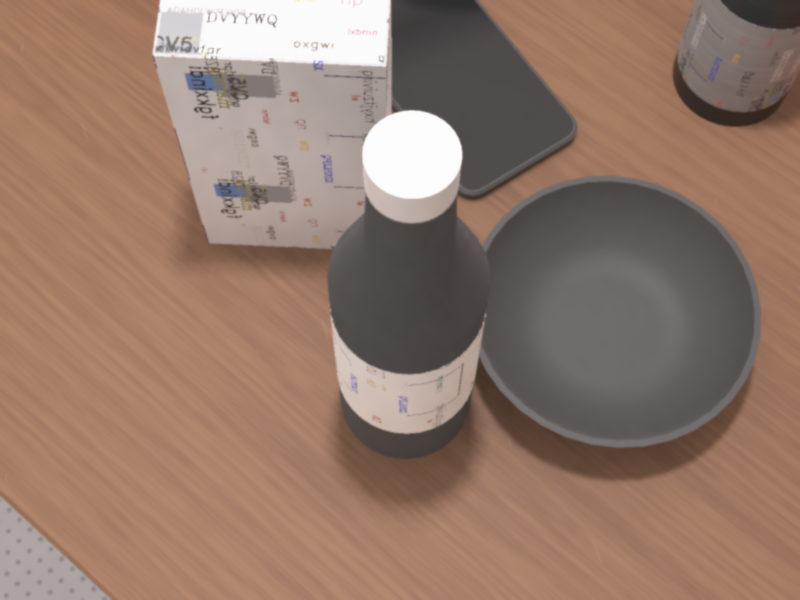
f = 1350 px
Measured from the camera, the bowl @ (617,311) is 0.636 metres away.
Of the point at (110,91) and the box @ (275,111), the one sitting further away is the point at (110,91).
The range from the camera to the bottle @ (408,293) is 0.461 metres.
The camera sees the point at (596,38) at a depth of 0.699 metres.
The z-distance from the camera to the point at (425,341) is 0.481 metres.
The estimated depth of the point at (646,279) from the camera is 0.642 metres.
